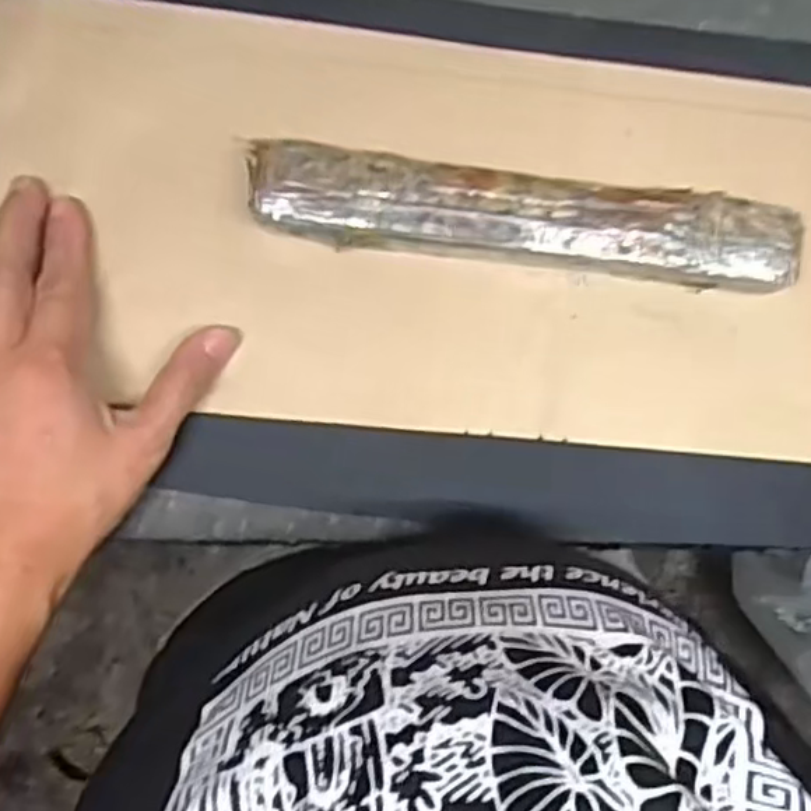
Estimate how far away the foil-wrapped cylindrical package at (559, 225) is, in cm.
41.6
